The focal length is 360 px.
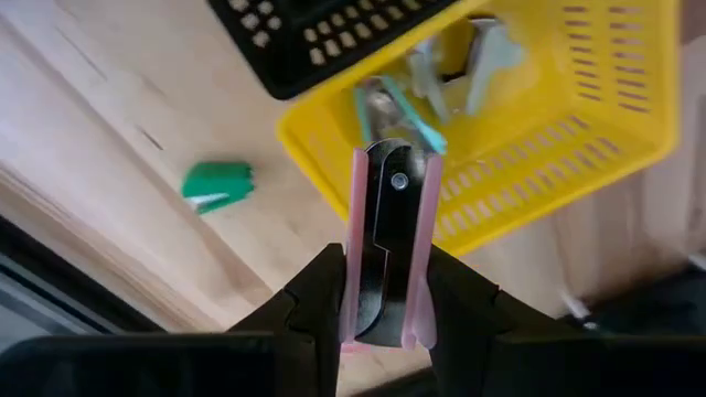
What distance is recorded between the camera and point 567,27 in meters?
0.181

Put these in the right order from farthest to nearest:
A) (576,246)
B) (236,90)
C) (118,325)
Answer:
(576,246) → (118,325) → (236,90)

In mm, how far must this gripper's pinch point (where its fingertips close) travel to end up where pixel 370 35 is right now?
86

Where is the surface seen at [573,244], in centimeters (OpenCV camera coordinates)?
(17.0, 3.3, 27.7)

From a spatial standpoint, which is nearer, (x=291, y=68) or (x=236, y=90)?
(x=291, y=68)

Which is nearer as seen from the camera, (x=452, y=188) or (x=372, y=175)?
(x=372, y=175)

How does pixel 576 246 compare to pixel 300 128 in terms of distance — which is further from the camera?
pixel 576 246

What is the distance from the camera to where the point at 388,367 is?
13.45 inches

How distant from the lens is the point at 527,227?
262 millimetres

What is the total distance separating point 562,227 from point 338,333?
9.81 inches

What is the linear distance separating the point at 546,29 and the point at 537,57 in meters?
0.014

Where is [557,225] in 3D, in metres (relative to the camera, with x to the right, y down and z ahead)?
(0.150, 0.018, 0.263)

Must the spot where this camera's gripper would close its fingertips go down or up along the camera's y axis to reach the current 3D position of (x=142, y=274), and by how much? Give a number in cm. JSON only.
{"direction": "down", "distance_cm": 3.1}

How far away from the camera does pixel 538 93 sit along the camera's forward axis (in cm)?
20.5

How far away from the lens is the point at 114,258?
235 millimetres

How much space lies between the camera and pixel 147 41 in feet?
0.555

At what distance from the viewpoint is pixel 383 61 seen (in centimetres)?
13.1

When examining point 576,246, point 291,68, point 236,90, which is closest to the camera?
point 291,68

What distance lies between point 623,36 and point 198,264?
0.271 metres

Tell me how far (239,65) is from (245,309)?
0.182m

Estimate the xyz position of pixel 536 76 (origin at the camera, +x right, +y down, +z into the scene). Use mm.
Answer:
(102, -71, 200)

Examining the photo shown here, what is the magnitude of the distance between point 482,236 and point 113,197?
0.214 m

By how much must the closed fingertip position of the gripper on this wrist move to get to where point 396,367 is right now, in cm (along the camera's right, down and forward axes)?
(2.9, 14.1, 23.4)

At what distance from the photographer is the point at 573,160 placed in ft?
0.630

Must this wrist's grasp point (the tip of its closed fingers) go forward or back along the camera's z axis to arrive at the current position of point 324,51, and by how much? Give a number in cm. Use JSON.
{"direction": "forward", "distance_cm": 3.4}

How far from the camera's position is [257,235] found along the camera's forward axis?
0.239 metres
